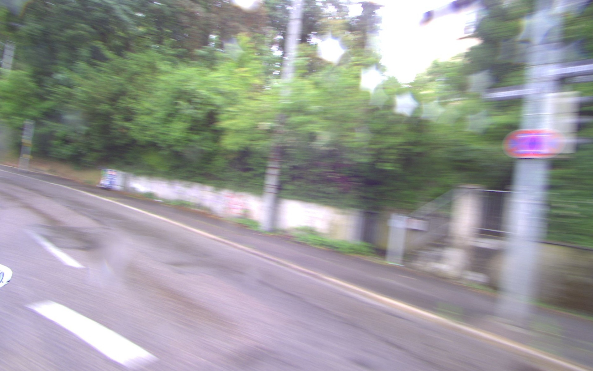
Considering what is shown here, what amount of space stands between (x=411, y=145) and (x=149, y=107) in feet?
34.5

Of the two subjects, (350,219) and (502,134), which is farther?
(350,219)

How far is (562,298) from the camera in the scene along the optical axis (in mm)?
5353

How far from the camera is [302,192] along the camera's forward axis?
9505 millimetres

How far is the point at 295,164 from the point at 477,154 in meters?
5.00

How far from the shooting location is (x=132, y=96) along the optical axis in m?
15.9

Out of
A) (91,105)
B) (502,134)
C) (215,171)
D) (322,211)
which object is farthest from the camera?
(91,105)

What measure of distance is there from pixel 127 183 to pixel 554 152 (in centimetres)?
1852

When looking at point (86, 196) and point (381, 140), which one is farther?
point (86, 196)

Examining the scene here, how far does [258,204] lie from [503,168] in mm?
7693

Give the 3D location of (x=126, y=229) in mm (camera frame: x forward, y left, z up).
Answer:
(7830, 4395, -882)

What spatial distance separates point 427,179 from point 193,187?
983 centimetres

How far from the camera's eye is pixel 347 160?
832 cm

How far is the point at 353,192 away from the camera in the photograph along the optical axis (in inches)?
339

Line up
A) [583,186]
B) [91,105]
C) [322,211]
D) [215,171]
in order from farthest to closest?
1. [91,105]
2. [215,171]
3. [322,211]
4. [583,186]

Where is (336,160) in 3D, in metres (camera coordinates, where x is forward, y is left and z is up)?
(8.55, -1.08, 0.89)

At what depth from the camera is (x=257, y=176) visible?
11595 mm

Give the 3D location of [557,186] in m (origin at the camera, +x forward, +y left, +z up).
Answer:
(5.68, -4.83, 0.13)

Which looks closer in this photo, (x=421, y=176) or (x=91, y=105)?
(x=421, y=176)

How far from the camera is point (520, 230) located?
19.1 ft

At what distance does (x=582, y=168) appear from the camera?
529 cm

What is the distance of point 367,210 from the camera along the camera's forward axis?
8561 mm

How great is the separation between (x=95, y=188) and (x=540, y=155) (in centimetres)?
1880
